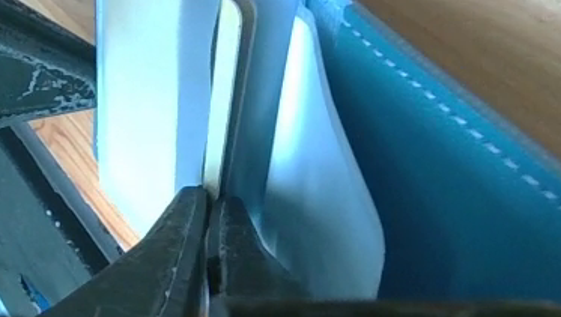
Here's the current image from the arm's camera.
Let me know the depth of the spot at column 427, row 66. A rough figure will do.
4 in from the camera.
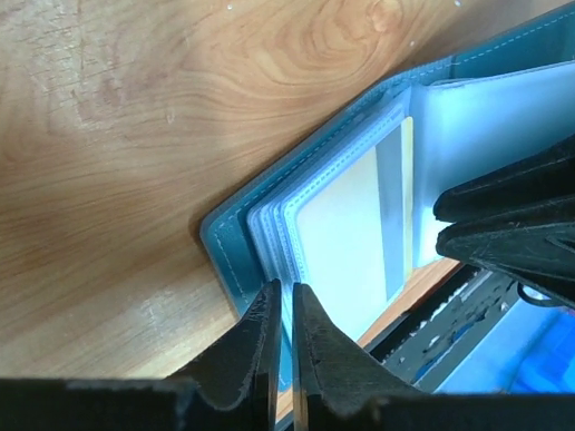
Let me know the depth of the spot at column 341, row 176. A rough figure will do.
6 in from the camera.
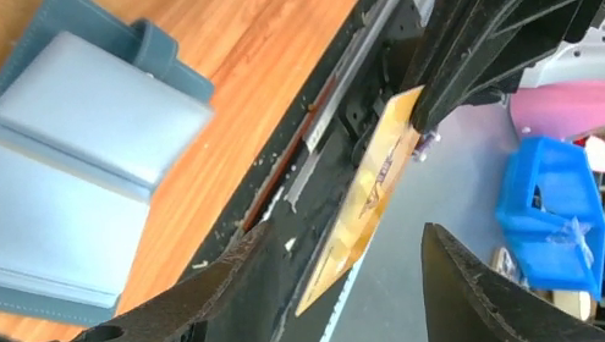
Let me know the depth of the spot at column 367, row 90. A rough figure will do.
20 in from the camera.
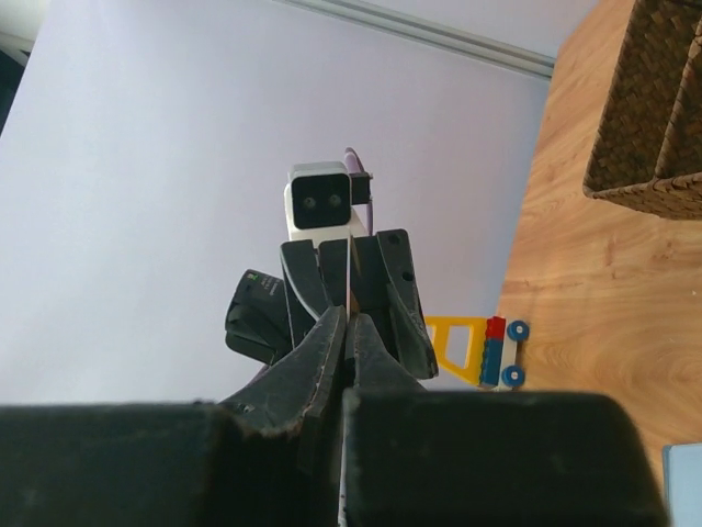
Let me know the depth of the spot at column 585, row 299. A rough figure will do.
20 in from the camera.
